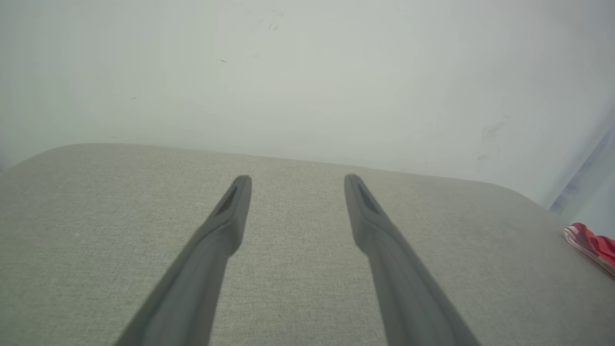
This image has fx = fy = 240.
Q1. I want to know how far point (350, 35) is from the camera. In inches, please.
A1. approximately 22.4in

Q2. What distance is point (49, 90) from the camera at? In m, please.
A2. approximately 0.537m

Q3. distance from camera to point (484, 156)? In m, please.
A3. approximately 0.803m

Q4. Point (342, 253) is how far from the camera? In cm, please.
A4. approximately 28.1cm

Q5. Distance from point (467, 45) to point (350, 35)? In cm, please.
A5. approximately 32.7cm

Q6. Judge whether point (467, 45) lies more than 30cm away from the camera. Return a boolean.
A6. true

